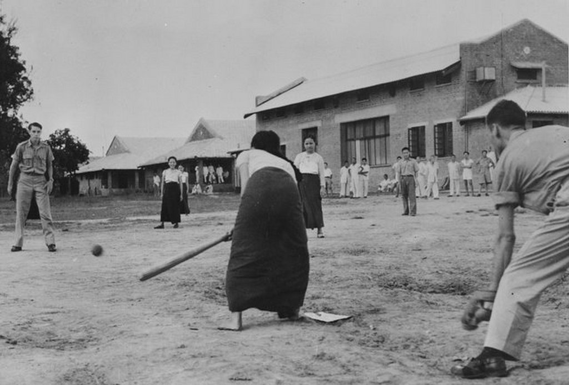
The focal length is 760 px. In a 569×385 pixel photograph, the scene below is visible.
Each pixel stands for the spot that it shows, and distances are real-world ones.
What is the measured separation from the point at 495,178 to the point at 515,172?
0.15 meters

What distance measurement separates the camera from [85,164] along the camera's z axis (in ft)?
226

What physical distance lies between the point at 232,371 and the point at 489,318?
147 centimetres

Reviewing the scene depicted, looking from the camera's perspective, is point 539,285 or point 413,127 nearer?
point 539,285

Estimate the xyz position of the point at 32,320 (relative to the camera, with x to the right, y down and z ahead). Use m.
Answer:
(-2.04, 1.03, 6.16)

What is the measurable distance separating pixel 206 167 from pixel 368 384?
46.2 m

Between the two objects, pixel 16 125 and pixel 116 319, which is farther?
pixel 16 125

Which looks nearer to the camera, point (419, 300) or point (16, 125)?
point (419, 300)

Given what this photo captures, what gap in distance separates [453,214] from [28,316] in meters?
12.6

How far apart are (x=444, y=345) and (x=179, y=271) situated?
446 centimetres

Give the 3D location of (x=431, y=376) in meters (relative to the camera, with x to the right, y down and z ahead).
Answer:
(0.84, 1.05, 4.35)

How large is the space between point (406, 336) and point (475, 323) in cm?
120

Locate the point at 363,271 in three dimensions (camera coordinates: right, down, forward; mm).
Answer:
(876, 873, 8422)

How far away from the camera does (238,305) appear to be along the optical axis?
5.57 metres

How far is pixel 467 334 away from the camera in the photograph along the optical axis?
17.4 ft

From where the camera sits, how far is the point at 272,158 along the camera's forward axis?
602 cm

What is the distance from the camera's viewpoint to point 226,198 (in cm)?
3769

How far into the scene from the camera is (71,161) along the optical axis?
58.5 metres

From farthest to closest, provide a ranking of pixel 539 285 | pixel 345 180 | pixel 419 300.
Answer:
pixel 345 180 → pixel 419 300 → pixel 539 285

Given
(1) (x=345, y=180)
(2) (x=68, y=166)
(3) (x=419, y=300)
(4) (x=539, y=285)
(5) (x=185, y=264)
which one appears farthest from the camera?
(2) (x=68, y=166)

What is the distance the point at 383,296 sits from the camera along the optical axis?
6969 mm

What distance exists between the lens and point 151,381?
422 cm

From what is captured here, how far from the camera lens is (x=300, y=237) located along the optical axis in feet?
19.4
